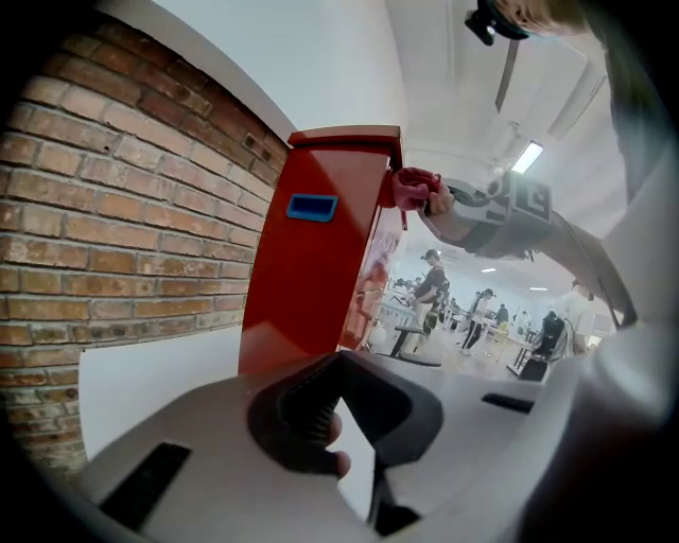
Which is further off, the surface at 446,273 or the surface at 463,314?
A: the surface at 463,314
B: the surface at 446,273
B
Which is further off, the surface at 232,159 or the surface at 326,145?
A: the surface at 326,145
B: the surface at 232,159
B
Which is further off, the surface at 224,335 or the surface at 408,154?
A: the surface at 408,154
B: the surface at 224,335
A
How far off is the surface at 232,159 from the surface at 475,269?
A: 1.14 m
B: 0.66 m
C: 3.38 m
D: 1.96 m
C
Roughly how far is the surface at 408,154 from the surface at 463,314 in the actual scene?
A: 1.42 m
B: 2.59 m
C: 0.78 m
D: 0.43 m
B
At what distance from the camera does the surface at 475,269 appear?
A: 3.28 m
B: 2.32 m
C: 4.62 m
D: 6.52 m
B
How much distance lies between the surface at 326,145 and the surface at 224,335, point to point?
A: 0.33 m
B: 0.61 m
B
